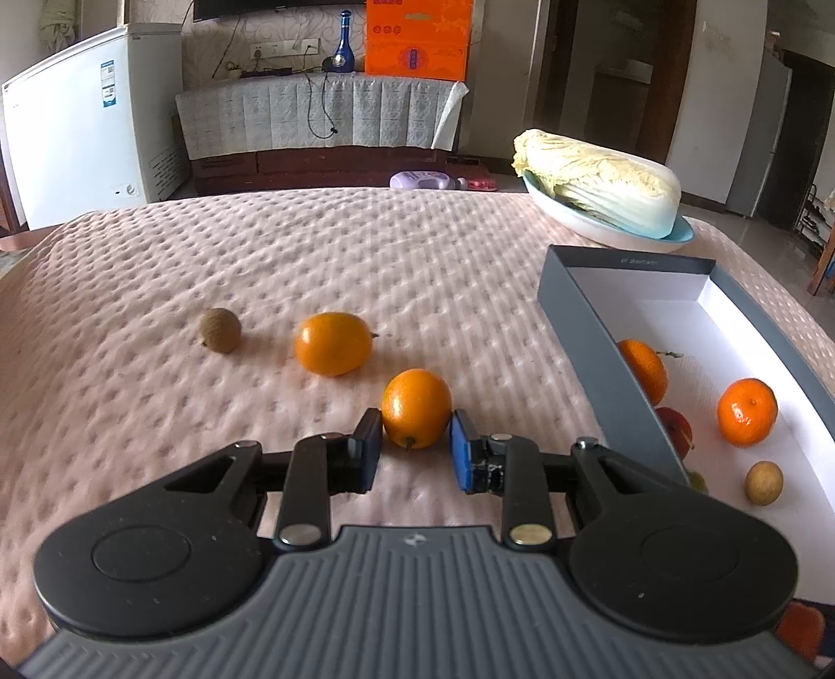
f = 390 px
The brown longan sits 8 inches from the camera.
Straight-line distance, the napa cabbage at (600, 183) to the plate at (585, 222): 3 inches.
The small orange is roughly 1 inch across.
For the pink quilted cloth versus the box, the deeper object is the pink quilted cloth.
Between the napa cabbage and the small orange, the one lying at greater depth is the napa cabbage.
